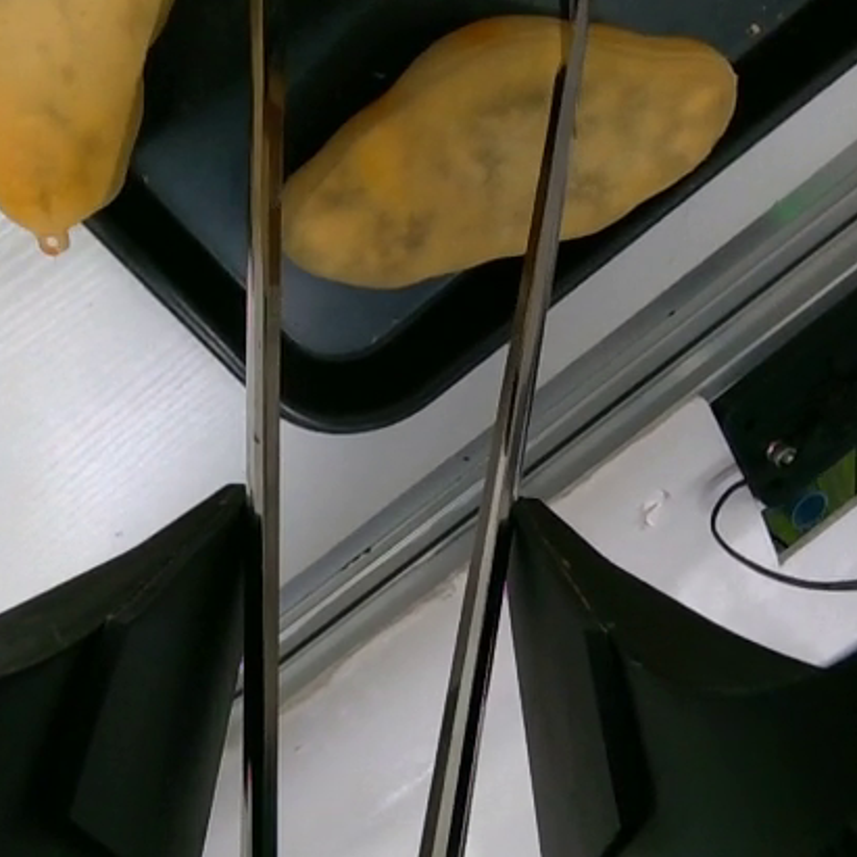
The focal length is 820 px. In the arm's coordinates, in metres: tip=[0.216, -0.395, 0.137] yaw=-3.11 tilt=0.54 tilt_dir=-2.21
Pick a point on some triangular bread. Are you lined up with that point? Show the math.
Triangular bread: at (26, 32)
Going straight down, the gripper lands at: (259, 303)
Error right in the picture: about -0.049 m
Error up in the picture: about 0.077 m
Picture right, in the arm's axes = (cos(yaw), sin(yaw)) = (cos(-3.11), sin(-3.11)) = (-1.000, -0.032)
Picture up, in the arm's axes = (-sin(yaw), cos(yaw)) = (0.032, -1.000)
Move = error right * picture right + error up * picture up = -0.049 * (-1.000, -0.032) + 0.077 * (0.032, -1.000) = (0.051, -0.075) m
New position = tip + move = (0.216, -0.395) + (0.051, -0.075) = (0.267, -0.470) m
Length of the move = sqrt(0.051^2 + (-0.075)^2) = 0.091 m
Lined up (within 0.02 m)? 0.091 >= 0.02, so no
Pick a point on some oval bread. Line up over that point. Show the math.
Oval bread: at (495, 144)
Going straight down, the gripper lands at: (259, 303)
Error right in the picture: about 0.058 m
Error up in the picture: about 0.049 m
Picture right, in the arm's axes = (cos(yaw), sin(yaw)) = (cos(-3.11), sin(-3.11)) = (-1.000, -0.032)
Picture up, in the arm's axes = (-sin(yaw), cos(yaw)) = (0.032, -1.000)
Move = error right * picture right + error up * picture up = 0.058 * (-1.000, -0.032) + 0.049 * (0.032, -1.000) = (-0.056, -0.051) m
New position = tip + move = (0.216, -0.395) + (-0.056, -0.051) = (0.160, -0.446) m
Length of the move = sqrt((-0.056)^2 + (-0.051)^2) = 0.076 m
Lined up before the move (within 0.02 m)? 0.076 >= 0.02, so no
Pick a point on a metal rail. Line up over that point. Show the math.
Metal rail: at (724, 305)
Going straight down, the gripper lands at: (259, 303)
Error right in the picture: about 0.185 m
Error up in the picture: about -0.025 m
Picture right, in the arm's axes = (cos(yaw), sin(yaw)) = (cos(-3.11), sin(-3.11)) = (-1.000, -0.032)
Picture up, in the arm's axes = (-sin(yaw), cos(yaw)) = (0.032, -1.000)
Move = error right * picture right + error up * picture up = 0.185 * (-1.000, -0.032) + (-0.025) * (0.032, -1.000) = (-0.186, 0.019) m
New position = tip + move = (0.216, -0.395) + (-0.186, 0.019) = (0.030, -0.376) m
Length of the move = sqrt((-0.186)^2 + 0.019^2) = 0.187 m
Lined up before the move (within 0.02 m)? 0.187 >= 0.02, so no
